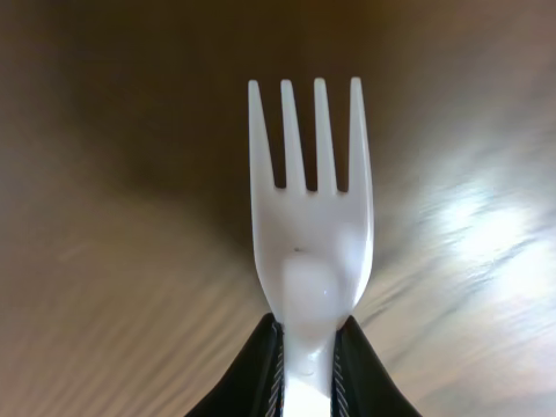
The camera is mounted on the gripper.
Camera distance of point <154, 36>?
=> Roughly 7.1 centimetres
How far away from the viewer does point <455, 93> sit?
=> Roughly 6.7 centimetres
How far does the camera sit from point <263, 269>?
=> Roughly 9.2 centimetres
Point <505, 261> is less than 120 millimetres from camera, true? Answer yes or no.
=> Yes
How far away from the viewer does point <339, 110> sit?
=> Roughly 7.2 centimetres
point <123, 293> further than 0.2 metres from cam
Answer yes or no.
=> No
